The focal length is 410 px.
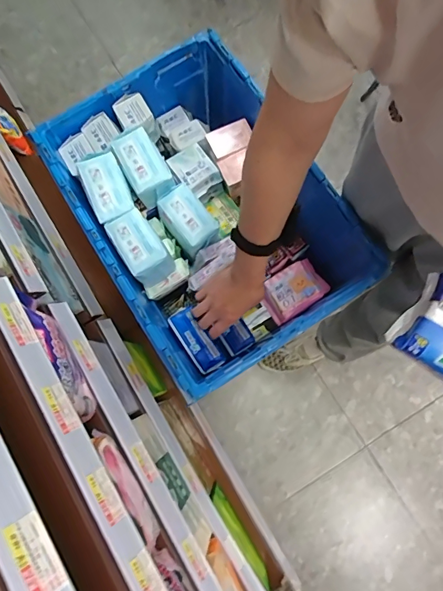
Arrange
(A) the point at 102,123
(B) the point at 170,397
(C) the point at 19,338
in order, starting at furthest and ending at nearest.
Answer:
(B) the point at 170,397, (A) the point at 102,123, (C) the point at 19,338

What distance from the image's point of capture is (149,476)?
68.4 cm

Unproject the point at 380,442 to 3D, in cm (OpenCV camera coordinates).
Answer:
(53.3, 49.2, 137.9)

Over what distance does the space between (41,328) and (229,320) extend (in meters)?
0.30

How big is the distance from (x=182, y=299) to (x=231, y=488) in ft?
2.15

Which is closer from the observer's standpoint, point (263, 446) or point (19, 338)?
point (19, 338)

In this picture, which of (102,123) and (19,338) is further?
(102,123)

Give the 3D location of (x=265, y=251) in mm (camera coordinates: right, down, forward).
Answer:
(64, -64, 600)

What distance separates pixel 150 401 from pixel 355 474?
2.635ft

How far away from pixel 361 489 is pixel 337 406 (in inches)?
10.75

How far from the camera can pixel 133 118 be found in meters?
0.81

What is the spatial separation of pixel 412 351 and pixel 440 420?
1.13 meters

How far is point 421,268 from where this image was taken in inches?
24.81

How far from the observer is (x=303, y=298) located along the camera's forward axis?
34.18 inches

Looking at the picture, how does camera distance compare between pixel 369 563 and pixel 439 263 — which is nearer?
pixel 439 263

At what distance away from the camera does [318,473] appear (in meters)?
1.37

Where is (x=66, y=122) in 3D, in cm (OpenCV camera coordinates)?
(-30.3, -33.9, 80.6)

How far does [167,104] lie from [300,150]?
57.9 centimetres

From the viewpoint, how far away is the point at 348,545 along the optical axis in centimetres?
132.2

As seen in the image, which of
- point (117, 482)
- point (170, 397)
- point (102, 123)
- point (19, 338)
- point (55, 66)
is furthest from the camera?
point (55, 66)

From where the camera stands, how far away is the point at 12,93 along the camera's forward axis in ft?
5.10

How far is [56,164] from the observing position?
0.76 m

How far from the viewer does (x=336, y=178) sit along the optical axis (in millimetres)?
776
